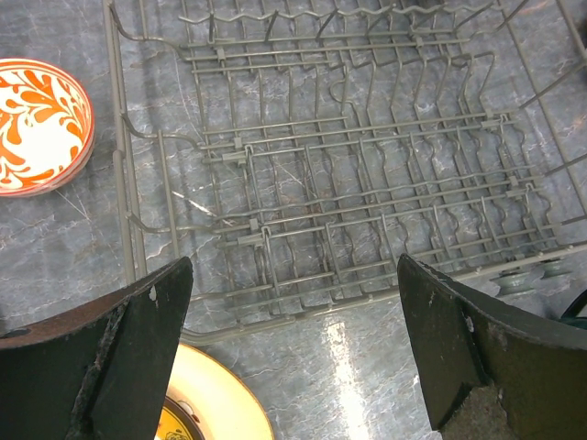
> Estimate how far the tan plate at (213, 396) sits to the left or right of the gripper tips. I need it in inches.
2.5 inches to the left
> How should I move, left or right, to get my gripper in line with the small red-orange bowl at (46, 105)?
left
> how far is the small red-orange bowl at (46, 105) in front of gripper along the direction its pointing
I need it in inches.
7.8 inches
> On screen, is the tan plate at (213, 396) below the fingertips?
yes
